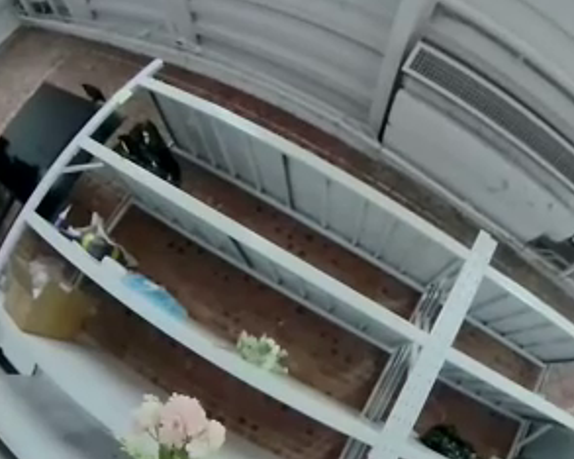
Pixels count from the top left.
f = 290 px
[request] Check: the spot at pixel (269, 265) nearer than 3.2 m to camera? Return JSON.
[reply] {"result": true}
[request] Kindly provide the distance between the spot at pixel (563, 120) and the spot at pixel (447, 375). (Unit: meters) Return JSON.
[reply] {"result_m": 1.62}
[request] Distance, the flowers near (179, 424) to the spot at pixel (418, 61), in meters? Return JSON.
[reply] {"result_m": 1.74}
